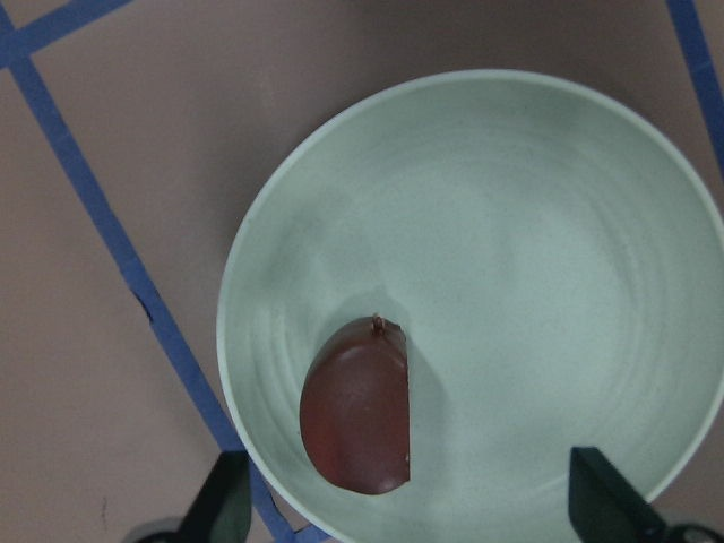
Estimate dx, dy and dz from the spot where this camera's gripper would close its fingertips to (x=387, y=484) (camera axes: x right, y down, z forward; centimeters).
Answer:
(-0.4, 2.0, 3.1)

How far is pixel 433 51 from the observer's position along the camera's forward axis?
0.20 metres

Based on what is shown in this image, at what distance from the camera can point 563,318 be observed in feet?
0.72

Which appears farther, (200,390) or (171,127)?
(200,390)

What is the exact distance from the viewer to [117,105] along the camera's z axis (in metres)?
0.20

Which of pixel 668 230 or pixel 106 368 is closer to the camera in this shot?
pixel 668 230

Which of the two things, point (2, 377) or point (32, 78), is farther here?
point (2, 377)

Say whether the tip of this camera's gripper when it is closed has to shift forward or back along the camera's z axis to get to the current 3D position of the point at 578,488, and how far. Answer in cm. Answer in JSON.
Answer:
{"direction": "back", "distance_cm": 2.2}

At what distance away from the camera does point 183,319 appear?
0.22m

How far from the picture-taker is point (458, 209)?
0.21 m

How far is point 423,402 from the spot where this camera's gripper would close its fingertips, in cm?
6.5

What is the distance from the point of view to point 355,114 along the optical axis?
0.610 ft

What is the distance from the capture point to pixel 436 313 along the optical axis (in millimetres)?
219

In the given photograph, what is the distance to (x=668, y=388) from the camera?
21.2cm

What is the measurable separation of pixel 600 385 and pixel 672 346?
3.2cm

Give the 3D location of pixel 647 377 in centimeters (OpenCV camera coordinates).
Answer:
(11.6, 4.4, 21.6)

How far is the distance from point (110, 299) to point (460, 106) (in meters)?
0.16

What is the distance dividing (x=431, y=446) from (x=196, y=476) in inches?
4.21

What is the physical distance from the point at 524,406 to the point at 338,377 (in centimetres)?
9.1

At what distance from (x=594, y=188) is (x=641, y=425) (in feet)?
0.33

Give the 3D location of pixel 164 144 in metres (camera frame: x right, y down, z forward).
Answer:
(-0.080, -0.050, 0.207)

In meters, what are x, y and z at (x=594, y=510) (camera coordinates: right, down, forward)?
(0.056, 0.059, 0.129)

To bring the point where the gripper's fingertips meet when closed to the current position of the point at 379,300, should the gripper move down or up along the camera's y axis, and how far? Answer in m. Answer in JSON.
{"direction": "up", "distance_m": 0.046}

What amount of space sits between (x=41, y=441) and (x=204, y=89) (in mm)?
170

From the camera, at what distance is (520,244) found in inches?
8.42
